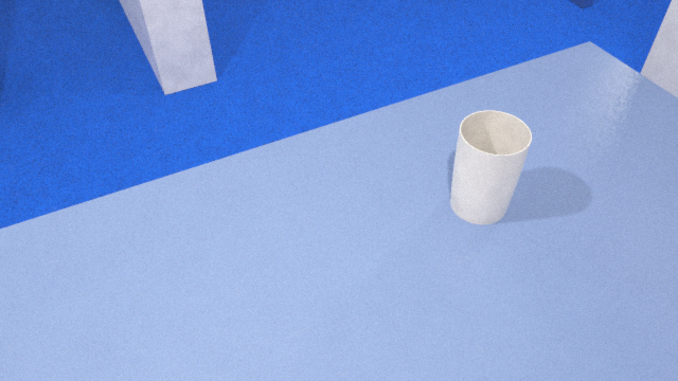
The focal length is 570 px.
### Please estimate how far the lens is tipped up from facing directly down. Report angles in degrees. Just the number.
45

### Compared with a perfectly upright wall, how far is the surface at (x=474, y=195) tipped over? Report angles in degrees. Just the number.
3

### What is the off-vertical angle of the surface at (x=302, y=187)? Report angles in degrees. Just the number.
90

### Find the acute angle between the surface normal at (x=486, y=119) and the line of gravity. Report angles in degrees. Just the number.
90

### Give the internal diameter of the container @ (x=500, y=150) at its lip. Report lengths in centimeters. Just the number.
6.4

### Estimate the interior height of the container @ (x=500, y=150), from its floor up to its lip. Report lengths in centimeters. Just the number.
9.5

